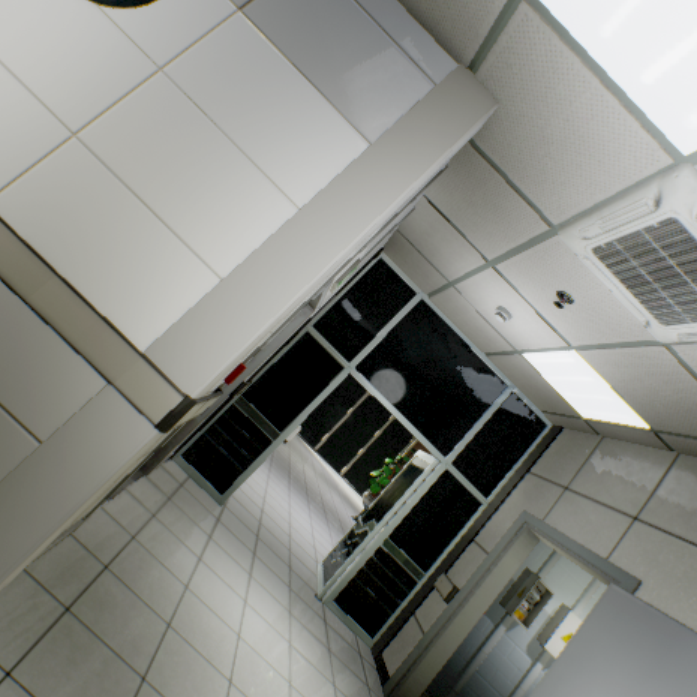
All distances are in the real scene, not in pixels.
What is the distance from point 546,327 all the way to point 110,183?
132 inches

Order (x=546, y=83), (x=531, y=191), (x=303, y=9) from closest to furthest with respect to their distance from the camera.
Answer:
1. (x=546, y=83)
2. (x=303, y=9)
3. (x=531, y=191)

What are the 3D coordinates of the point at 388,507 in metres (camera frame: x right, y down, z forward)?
(0.51, 1.87, 5.86)

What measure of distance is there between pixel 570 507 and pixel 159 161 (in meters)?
4.49

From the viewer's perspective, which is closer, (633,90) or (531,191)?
(633,90)

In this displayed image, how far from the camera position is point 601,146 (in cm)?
213

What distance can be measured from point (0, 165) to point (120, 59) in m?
0.72

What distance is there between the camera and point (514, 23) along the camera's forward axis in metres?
1.97

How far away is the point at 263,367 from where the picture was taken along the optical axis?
5362mm

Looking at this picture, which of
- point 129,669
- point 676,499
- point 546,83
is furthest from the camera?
point 676,499

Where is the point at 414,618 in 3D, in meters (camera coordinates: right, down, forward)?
(0.73, 2.85, 5.32)

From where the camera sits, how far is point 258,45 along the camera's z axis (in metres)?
2.30

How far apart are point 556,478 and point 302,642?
2.92m

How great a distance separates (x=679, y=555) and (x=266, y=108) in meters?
3.89

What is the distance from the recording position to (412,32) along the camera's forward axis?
2401mm

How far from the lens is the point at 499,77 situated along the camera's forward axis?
7.46 ft

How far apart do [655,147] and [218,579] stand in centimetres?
409

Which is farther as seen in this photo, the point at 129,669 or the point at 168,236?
the point at 129,669

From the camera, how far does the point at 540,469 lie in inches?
214

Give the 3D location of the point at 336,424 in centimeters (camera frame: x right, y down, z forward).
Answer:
(-39, 285, 1880)

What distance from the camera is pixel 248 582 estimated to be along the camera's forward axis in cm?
438

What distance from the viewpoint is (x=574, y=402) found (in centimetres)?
481

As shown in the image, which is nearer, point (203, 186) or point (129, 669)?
point (203, 186)
